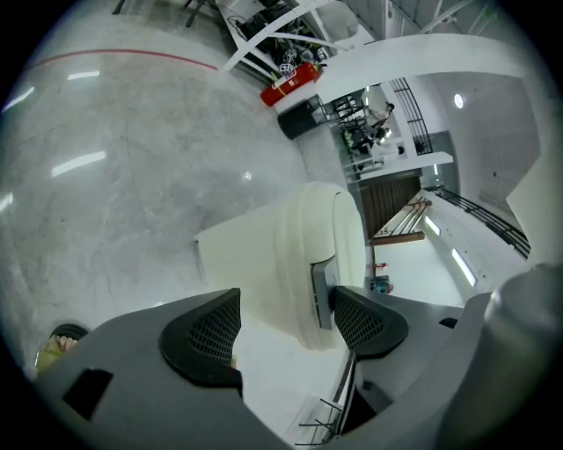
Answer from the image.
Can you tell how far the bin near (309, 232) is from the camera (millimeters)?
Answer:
Depth: 106 mm.
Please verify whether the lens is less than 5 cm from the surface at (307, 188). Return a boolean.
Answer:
False
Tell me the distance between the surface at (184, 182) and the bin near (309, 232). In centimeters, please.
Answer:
Just about 41.8 cm.
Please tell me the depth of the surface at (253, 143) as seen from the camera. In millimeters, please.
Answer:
About 607 mm from the camera.
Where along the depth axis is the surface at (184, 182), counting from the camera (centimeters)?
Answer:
The surface at (184, 182) sits about 33.7 cm away.
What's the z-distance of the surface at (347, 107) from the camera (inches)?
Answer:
90.5 in.
